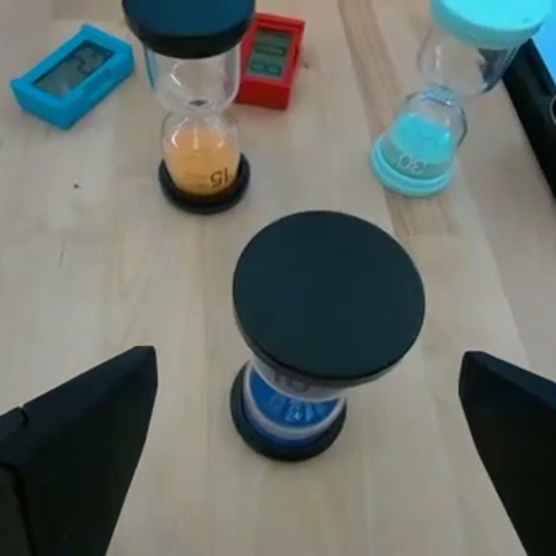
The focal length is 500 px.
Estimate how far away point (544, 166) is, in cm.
28.2
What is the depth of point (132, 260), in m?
0.235
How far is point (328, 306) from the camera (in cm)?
11.5
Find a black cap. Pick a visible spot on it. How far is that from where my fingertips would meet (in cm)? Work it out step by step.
Where the fingertips would meet: pixel (305, 370), depth ≈ 11.0 cm
Black cap: pixel (190, 30), depth ≈ 16.3 cm
Ahead = object depth − fingertip depth = 16.3 − 11.0 = 5.3 cm
Right of the fingertips ≈ -3.3 cm
Down from the fingertips ≈ -10.2 cm
Distance = √(ahead² + right² + down²) = √(5.3² + (-3.3)² + (-10.2)²) = 12.0 cm
